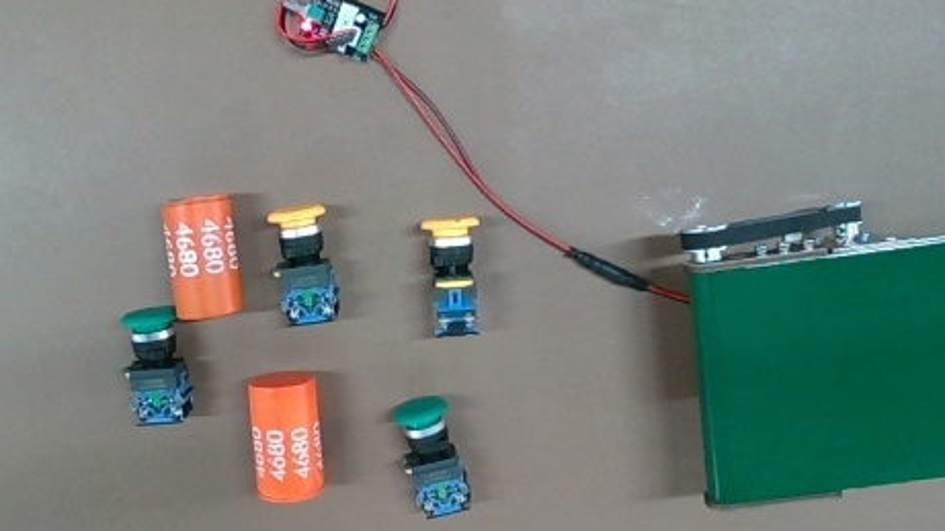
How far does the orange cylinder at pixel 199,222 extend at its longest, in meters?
0.079 meters
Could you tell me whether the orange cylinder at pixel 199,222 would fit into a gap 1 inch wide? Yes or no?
No
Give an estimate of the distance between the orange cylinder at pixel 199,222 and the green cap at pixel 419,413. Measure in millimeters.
194 millimeters
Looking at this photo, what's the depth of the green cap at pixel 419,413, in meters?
0.542 meters
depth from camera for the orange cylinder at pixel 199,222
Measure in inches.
20.3 inches
